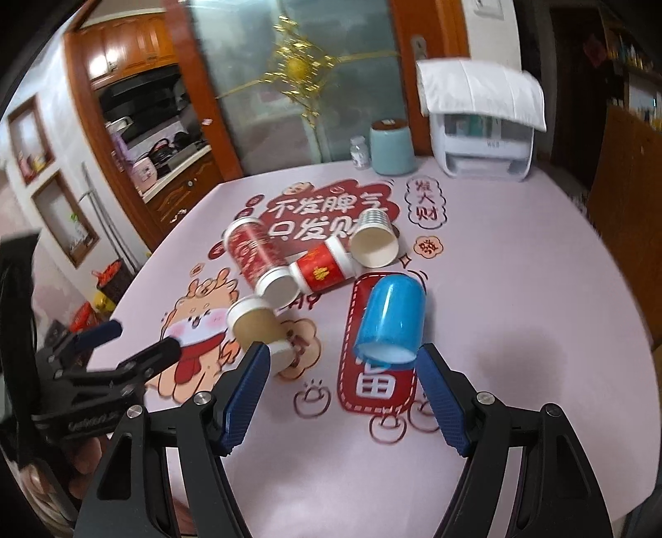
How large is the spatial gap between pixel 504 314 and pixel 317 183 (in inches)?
21.53

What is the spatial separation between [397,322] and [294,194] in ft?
1.60

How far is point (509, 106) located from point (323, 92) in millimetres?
519

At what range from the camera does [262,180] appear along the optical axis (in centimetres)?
75.1

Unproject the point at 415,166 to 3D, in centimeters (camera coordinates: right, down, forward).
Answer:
(18.9, -30.5, 59.1)

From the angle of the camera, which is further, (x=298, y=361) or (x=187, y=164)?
(x=187, y=164)

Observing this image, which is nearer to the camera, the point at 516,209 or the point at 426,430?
the point at 426,430

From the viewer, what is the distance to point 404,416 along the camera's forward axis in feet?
0.79

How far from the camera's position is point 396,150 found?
539 mm

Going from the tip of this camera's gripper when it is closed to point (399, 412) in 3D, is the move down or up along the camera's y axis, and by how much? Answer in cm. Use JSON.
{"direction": "down", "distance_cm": 10.3}

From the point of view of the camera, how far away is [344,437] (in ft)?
0.78

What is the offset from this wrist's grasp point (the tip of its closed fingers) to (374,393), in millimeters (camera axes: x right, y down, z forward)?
(35, 87, 136)

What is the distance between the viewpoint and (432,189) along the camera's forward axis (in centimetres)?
52.2

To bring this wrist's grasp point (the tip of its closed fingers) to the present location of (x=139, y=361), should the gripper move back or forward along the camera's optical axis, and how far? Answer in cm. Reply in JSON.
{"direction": "back", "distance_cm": 2.4}

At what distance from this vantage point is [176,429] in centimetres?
6.0

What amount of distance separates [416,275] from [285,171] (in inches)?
23.88

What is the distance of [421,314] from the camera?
0.897 ft

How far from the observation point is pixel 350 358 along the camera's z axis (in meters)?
0.30

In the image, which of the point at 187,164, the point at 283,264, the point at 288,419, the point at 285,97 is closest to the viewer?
the point at 288,419

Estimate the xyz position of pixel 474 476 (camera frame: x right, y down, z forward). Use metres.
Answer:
(0.034, 0.050, 0.045)

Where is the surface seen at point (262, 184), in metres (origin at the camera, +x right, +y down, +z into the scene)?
(-0.253, -0.313, 0.728)

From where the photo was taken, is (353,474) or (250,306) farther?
(250,306)

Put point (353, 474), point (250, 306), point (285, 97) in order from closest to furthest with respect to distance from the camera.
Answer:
point (353, 474) → point (250, 306) → point (285, 97)

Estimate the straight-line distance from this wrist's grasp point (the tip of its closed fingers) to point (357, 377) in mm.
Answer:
170

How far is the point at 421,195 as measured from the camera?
510 mm

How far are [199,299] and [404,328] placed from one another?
376 mm

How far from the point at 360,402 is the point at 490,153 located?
22.58 inches
